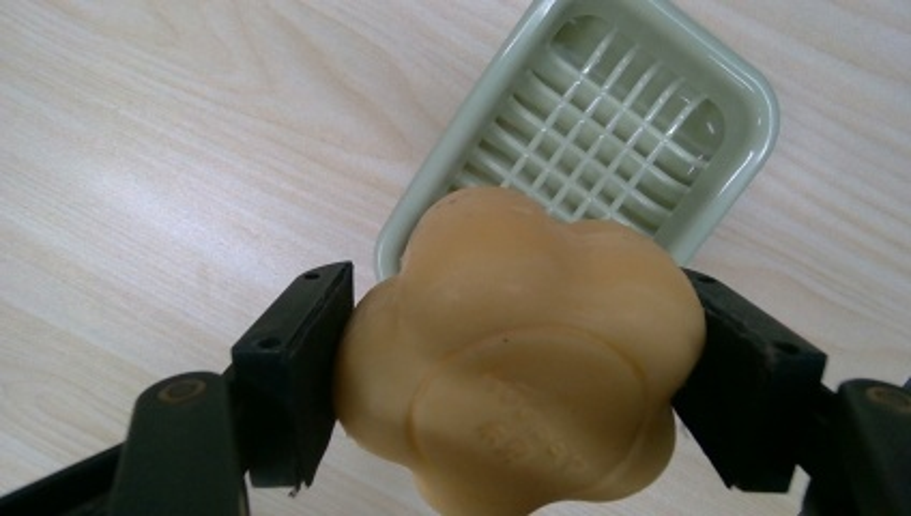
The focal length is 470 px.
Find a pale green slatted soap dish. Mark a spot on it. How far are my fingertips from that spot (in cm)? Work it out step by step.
Where the fingertips would meet: pixel (491, 293), depth ~ 11.2 cm
Pale green slatted soap dish: pixel (740, 91), depth ~ 13.6 cm
Ahead = object depth - fingertip depth = 13.6 - 11.2 = 2.4 cm
Right of the fingertips ~ 7.5 cm
Down from the fingertips ~ -5.8 cm
Distance = sqrt(ahead**2 + right**2 + down**2) = sqrt(2.4**2 + 7.5**2 + (-5.8)**2) = 9.8 cm
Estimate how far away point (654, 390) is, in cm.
7.3
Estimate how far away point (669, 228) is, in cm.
15.5
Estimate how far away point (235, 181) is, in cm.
17.9
